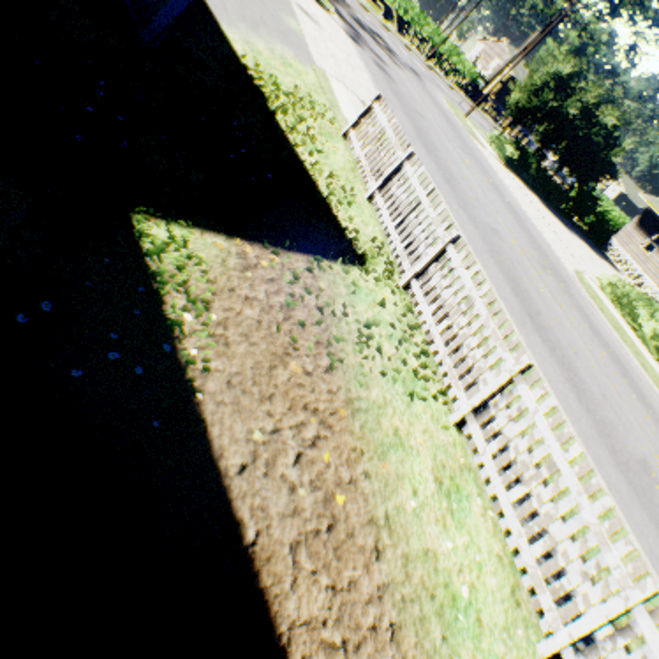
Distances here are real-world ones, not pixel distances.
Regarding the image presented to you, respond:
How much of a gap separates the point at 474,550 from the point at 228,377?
3.01 m

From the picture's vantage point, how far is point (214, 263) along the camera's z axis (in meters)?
6.04

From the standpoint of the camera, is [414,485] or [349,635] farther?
[414,485]

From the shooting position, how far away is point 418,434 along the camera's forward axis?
6.55 m

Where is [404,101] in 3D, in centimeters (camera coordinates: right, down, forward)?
(294, -922, 2138)

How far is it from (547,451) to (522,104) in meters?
30.0

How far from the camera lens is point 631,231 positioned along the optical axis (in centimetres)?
3704

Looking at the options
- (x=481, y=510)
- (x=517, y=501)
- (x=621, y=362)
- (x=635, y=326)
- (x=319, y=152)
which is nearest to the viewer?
(x=481, y=510)

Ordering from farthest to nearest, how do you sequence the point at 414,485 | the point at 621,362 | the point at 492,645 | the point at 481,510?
the point at 621,362, the point at 481,510, the point at 414,485, the point at 492,645

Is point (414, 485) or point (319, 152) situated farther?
point (319, 152)

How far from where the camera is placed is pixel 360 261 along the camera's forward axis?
8503 mm

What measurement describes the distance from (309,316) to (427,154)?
12533mm

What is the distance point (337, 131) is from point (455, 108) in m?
23.7

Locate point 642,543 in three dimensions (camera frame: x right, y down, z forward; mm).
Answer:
(4847, 3264, 8793)

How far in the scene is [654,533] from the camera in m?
9.40

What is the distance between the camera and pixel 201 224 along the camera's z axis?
6337 millimetres

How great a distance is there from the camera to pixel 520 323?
39.8 ft

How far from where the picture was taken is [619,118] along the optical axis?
104 feet

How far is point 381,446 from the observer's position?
595cm

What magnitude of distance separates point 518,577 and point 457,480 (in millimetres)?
1092

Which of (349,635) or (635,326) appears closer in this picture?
(349,635)

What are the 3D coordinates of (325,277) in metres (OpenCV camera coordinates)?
(-0.05, -0.72, 7.44)

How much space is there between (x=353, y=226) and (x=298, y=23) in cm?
1160
